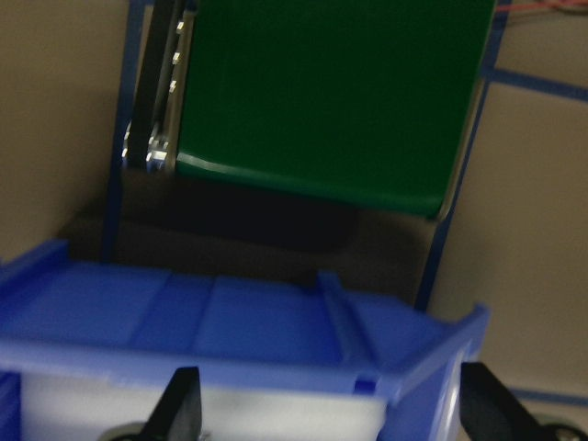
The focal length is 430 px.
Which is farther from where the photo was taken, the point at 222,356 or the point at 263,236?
the point at 263,236

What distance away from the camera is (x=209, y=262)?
30.9cm

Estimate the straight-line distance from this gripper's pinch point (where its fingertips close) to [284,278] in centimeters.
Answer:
15.8

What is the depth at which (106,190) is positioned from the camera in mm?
293

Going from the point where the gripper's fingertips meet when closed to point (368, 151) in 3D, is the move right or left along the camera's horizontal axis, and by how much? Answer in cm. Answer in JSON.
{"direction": "right", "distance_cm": 2.8}

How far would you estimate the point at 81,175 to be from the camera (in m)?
0.289

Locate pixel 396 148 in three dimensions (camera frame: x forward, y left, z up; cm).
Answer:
(23.3, -5.5, 3.9)

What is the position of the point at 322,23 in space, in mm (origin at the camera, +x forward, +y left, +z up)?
(214, -14, 99)

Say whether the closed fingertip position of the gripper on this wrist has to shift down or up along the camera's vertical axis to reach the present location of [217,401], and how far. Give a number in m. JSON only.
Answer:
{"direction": "down", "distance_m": 0.081}

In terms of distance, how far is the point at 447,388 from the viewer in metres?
0.264

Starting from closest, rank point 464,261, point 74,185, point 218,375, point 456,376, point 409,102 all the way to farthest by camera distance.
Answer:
point 218,375 < point 409,102 < point 456,376 < point 74,185 < point 464,261

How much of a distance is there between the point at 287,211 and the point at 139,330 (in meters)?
0.133

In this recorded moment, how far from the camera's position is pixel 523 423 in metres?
0.109

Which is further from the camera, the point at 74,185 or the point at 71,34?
the point at 74,185

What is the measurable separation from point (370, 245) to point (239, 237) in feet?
0.316

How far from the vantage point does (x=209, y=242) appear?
305 millimetres

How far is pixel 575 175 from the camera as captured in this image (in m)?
0.316

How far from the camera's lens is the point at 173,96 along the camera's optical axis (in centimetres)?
22.1

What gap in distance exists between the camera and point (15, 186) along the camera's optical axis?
28.7 cm

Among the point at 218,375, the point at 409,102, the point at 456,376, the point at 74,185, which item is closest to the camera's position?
the point at 218,375

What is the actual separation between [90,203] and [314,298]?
166 mm

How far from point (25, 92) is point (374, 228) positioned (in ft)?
0.826

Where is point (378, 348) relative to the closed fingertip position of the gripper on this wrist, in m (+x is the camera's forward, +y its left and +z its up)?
(0.056, -0.030, -0.007)

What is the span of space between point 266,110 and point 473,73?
11.1cm

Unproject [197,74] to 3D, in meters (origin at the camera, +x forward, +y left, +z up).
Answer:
(0.218, 0.050, 0.074)

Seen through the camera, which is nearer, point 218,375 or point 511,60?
point 218,375

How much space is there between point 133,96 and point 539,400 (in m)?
0.396
